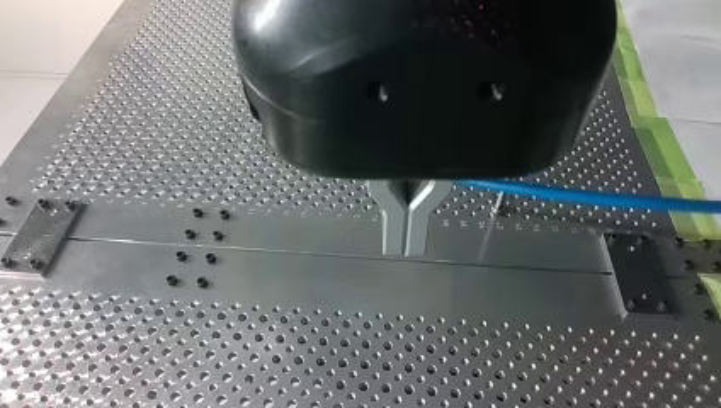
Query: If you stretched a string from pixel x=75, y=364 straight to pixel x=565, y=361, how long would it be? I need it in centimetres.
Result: Around 44.1 cm.
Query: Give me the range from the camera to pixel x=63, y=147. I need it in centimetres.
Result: Pixel x=63, y=147 sits about 64.3 cm away.
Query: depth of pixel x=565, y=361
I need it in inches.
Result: Pixel x=565, y=361 sits about 18.7 in away.
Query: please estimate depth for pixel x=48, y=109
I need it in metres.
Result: Around 0.688 m.
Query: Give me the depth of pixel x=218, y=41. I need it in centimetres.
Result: I'd say 80.5 cm.
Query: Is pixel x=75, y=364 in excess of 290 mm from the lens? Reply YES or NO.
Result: YES
